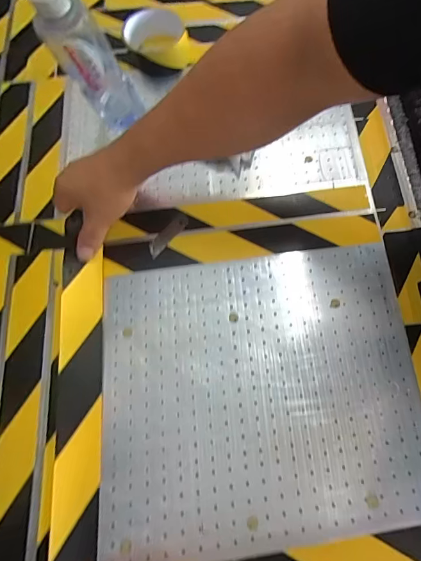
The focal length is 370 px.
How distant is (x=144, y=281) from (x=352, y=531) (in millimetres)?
335

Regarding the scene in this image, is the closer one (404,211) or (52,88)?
(404,211)

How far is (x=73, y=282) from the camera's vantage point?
1.476 feet

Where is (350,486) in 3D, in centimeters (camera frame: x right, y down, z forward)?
(14.3, 20.2, 34.8)

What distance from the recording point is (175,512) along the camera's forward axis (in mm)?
380

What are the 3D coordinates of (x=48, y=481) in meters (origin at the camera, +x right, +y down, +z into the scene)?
(-0.141, 0.189, 0.411)

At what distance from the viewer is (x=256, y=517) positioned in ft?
1.185

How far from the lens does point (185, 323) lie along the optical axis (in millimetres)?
431

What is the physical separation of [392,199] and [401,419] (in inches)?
10.20

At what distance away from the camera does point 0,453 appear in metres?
0.434

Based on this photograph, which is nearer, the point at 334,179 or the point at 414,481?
the point at 414,481

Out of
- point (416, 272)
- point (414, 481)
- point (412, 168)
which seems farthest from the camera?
point (412, 168)

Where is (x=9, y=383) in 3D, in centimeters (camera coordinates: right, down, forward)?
(-19.4, 10.4, 45.3)

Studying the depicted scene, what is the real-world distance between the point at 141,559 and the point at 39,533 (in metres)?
0.097

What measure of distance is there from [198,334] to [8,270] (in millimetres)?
238

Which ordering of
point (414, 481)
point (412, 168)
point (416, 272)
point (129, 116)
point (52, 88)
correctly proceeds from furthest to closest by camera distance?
point (52, 88) → point (129, 116) → point (412, 168) → point (416, 272) → point (414, 481)

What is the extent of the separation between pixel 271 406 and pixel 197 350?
0.328 feet

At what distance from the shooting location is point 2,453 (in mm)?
433

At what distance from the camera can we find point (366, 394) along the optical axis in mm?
365

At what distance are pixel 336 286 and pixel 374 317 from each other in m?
0.055

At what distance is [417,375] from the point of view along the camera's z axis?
35.8 centimetres

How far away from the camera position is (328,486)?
1.158 feet

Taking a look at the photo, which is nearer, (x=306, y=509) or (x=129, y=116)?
(x=306, y=509)
